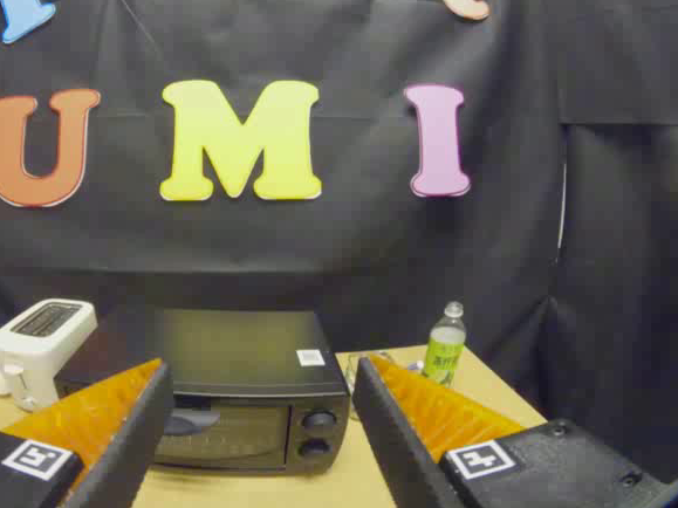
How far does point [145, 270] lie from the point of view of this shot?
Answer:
~69.0 cm
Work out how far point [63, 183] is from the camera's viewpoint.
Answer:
~61.8 cm
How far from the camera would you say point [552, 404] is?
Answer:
~93.9 cm
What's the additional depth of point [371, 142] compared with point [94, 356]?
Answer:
~46.8 cm
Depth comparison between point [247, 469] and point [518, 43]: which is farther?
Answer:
point [518, 43]
